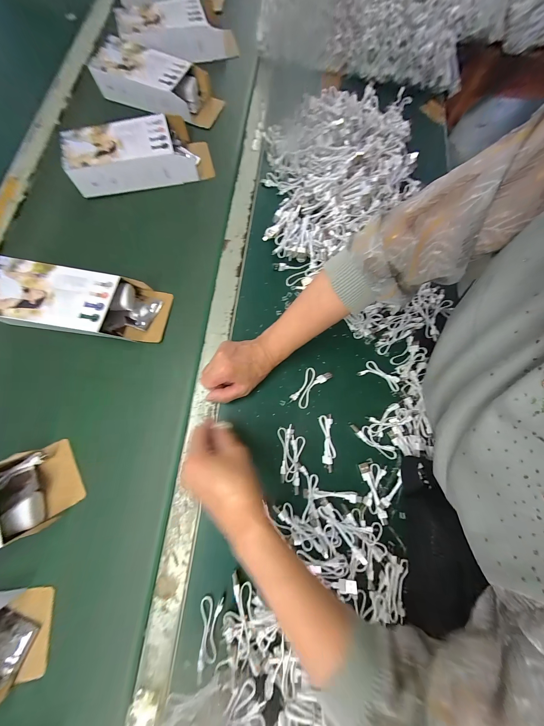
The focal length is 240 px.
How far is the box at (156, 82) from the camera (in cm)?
51.3
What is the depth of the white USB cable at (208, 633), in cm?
29.2
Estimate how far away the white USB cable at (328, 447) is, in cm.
35.6
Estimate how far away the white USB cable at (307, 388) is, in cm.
37.6
